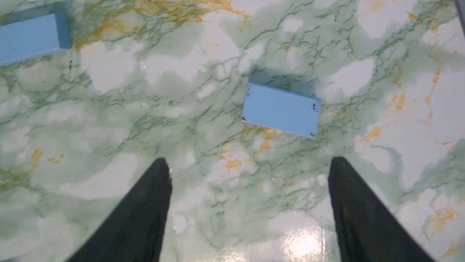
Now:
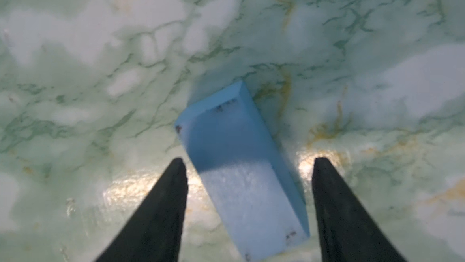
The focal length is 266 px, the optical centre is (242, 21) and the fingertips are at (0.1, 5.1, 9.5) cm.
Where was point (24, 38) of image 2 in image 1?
[154, 70]
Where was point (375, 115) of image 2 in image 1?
[330, 97]
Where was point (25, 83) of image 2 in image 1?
[151, 95]
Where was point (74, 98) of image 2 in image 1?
[178, 101]
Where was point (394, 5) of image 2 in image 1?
[331, 45]
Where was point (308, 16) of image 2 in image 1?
[296, 52]
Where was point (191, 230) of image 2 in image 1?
[241, 176]
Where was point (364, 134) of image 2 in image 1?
[327, 107]
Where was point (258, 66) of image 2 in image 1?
[275, 77]
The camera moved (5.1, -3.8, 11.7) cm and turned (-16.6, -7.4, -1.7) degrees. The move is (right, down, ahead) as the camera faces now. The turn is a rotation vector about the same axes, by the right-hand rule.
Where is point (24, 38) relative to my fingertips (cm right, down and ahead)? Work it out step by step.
Same point in image 1: (154, 70)
Lens distortion: small
With the camera's turn undone = (154, 70) rotated by (16.6, 7.4, 1.7) degrees = (191, -10)
Parallax in x = 191 - 24 = 167 px
Pixels from centre = 191 - 242 = -51 px
Depth = (focal length * move right - pixels from centre * move ahead) / parallax = (266 * 5.1 - (-51) * 11.7) / 167 = (1356.6 - (-596.7)) / 167 = 1953.3 / 167 = 11.7 cm
Right of the camera = (x - centre x) * depth / focal length = (24 - 242) * 11.7 / 266 = -9.6 cm
Down from the camera = (y - centre y) * depth / focal length = (38 - 21) * 11.7 / 266 = 0.7 cm
Offset = (right, down, depth) - fingertips = (-9.6, 0.7, 11.7) - (0.1, 5.1, 9.5) = (-9.7, -4.4, 2.2) cm
Would closing now pinch that exact spot? no
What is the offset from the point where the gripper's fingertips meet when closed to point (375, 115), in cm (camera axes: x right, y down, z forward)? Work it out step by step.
Same point in image 1: (330, 97)
Lens distortion: small, but non-square pixels can throw off triangulation
Estimated depth ≈ 10.6 cm
Right of the camera ≈ 5.3 cm
Down from the camera ≈ 3.5 cm
Offset = (right, down, depth) - fingertips = (5.3, 3.5, 10.6) - (0.1, 5.1, 9.5) = (5.2, -1.6, 1.1) cm
Would closing now pinch that exact spot? no
